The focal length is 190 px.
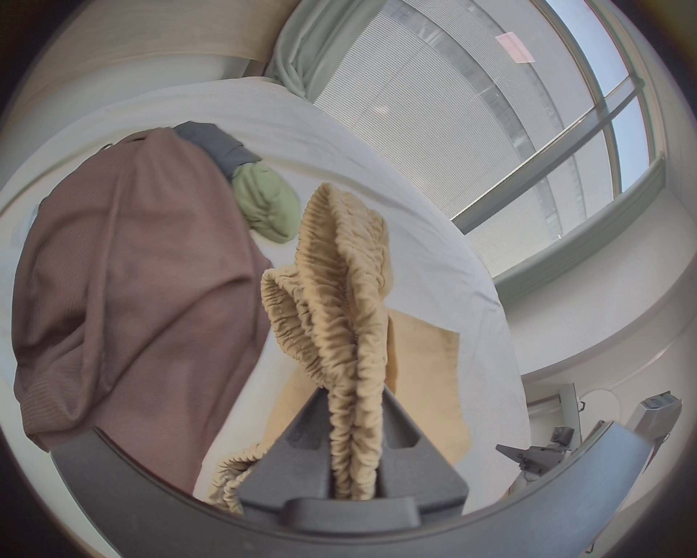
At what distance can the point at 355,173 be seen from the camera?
20.49 inches

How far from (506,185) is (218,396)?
1675 mm

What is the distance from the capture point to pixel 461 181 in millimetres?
1090

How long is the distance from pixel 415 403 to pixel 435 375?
8.8 centimetres

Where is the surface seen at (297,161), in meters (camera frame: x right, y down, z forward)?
(-0.112, -0.257, 0.362)

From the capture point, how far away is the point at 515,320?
1461 mm

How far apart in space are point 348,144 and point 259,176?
0.60 metres

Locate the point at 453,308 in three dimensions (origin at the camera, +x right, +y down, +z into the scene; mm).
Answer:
(293, 82, 481)

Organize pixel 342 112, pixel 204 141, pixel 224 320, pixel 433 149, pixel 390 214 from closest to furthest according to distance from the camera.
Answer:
1. pixel 224 320
2. pixel 204 141
3. pixel 390 214
4. pixel 342 112
5. pixel 433 149

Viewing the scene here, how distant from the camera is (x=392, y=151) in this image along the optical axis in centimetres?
102.0

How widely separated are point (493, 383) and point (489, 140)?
1335 millimetres

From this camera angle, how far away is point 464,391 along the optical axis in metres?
0.34

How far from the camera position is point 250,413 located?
13.9 centimetres

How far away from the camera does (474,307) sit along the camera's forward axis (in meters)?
0.61

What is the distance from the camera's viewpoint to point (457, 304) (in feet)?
1.69

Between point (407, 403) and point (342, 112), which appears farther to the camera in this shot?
point (342, 112)

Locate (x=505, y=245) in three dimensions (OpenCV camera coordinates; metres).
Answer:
(1.312, -0.280, 1.274)

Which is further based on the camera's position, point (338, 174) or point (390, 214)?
point (390, 214)

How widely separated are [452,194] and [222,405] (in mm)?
1533

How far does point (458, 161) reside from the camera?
3.251 feet

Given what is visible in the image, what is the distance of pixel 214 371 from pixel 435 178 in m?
1.42

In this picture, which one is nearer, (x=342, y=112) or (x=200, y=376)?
(x=200, y=376)

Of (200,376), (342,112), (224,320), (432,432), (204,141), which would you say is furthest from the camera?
(342,112)
